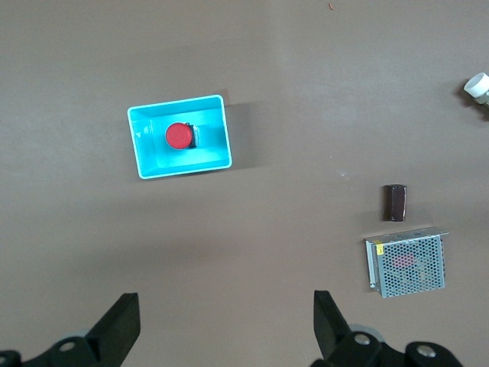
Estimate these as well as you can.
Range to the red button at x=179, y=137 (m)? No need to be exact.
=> 0.43 metres
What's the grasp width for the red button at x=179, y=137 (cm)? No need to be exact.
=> 4 centimetres
